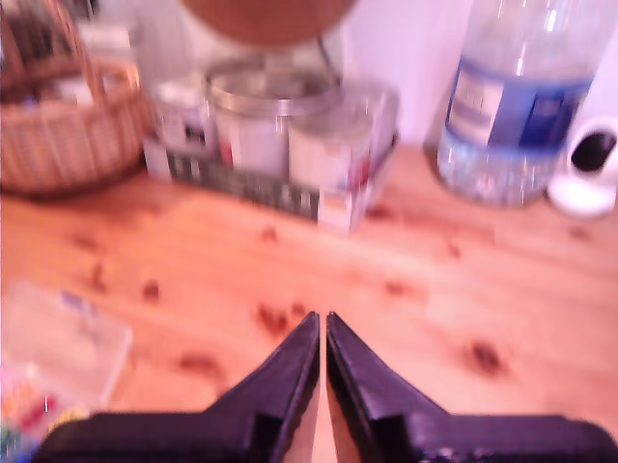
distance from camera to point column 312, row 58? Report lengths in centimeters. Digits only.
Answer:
67.9
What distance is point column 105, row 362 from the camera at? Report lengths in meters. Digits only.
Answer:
0.373
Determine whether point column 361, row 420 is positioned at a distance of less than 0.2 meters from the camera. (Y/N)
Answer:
Y.
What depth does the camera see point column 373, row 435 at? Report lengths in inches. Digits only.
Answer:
2.8
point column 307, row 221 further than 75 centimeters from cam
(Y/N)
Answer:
N.
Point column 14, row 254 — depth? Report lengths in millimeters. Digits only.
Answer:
475
